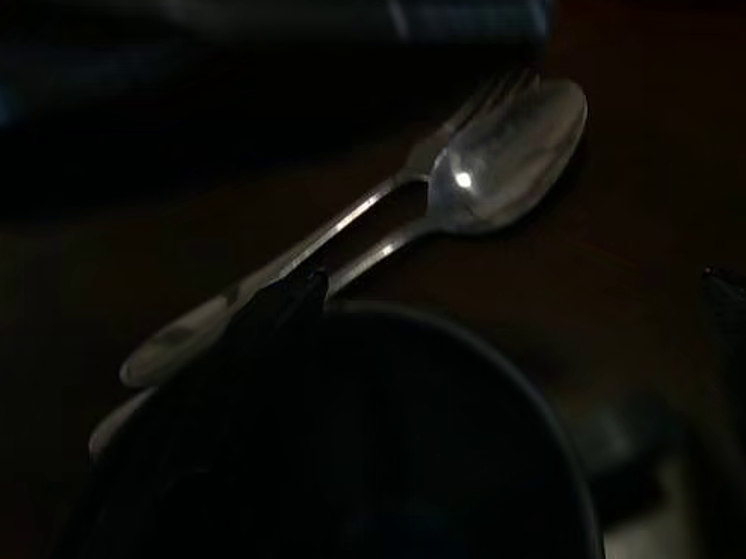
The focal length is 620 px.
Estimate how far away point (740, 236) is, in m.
0.187
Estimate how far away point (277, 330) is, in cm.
8.4
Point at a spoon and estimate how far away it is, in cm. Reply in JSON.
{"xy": [503, 163], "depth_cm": 22.0}
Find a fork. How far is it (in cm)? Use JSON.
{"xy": [188, 336], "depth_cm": 21.9}
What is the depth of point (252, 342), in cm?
8.1
